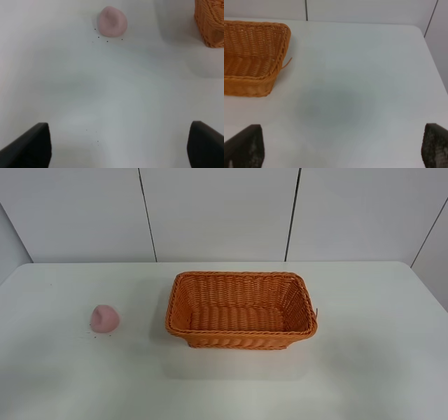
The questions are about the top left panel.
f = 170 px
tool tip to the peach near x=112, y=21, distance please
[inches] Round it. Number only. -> 15
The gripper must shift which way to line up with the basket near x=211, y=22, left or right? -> right
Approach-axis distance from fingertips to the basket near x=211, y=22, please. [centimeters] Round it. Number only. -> 30
